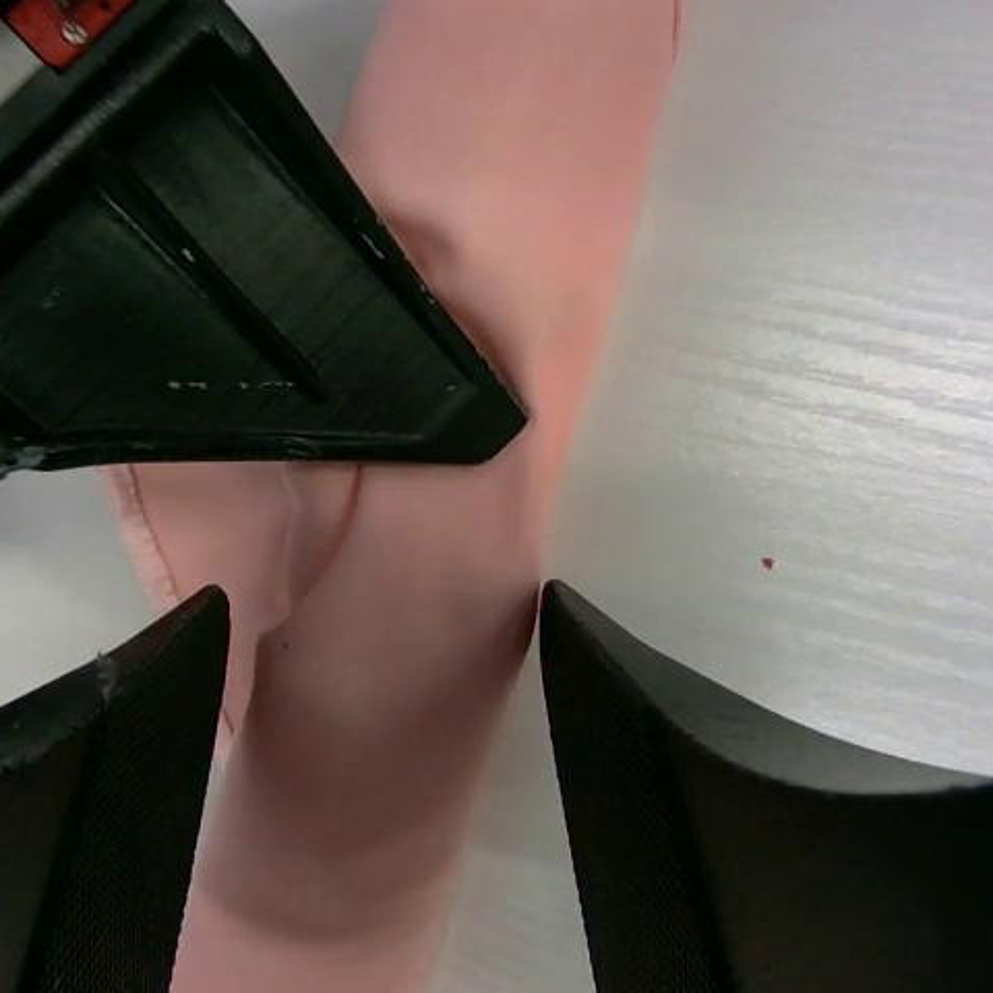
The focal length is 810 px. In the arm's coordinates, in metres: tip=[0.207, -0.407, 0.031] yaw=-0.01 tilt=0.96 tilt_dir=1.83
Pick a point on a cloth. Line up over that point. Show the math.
Cloth: at (381, 584)
Where the gripper would land: (376, 601)
Error right in the picture ≈ 0.003 m
Error up in the picture ≈ 0.004 m
Picture right, in the arm's axes = (cos(yaw), sin(yaw)) = (cos(-0.01), sin(-0.01)) = (1.000, -0.010)
Picture up, in the arm's axes = (-sin(yaw), cos(yaw)) = (0.010, 1.000)
Move = error right · picture right + error up · picture up = 0.003 · (1.000, -0.010) + 0.004 · (0.010, 1.000) = (0.003, 0.004) m
New position = tip + move = (0.207, -0.407) + (0.003, 0.004) = (0.210, -0.403) m
Distance to move = √(0.003² + 0.004²) = 0.005 m
Lined up before moving (within 0.02 m)? 0.005 < 0.02, so yes
